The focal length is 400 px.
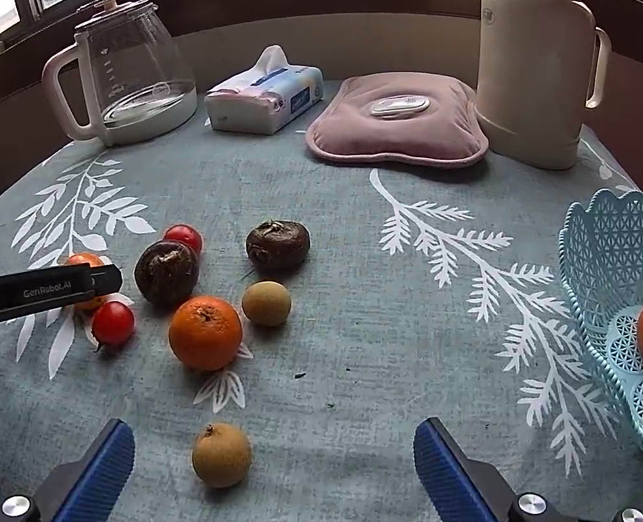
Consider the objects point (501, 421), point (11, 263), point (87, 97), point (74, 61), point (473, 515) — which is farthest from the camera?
point (74, 61)

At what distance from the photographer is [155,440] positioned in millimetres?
168

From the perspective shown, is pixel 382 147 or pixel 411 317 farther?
pixel 382 147

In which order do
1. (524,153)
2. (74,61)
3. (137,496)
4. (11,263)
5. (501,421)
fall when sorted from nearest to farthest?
(137,496), (501,421), (11,263), (524,153), (74,61)

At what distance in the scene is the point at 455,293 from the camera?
0.230 m

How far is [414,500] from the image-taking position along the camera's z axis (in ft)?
0.469

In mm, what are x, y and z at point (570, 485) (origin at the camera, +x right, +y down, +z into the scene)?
(121, 97, 136)

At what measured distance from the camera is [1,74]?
615 millimetres

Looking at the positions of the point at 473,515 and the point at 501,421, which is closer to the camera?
the point at 473,515

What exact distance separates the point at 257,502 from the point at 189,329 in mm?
90

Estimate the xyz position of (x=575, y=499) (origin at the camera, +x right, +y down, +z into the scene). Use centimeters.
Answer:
(12.3, 10.1, 13.0)

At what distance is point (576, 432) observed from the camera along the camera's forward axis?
15.5 centimetres

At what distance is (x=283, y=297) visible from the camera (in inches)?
8.47

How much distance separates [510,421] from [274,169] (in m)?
0.275

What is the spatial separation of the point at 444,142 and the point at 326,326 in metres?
0.204

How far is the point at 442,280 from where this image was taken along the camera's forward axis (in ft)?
0.782

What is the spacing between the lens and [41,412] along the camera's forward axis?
177 mm

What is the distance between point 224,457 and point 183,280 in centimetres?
12.0

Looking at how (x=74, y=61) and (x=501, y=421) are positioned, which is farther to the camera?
(x=74, y=61)

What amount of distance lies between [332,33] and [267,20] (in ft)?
0.342

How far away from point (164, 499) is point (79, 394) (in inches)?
3.60

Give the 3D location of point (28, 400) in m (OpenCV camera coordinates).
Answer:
(-0.178, 0.080, 0.182)

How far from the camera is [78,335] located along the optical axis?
22.4cm
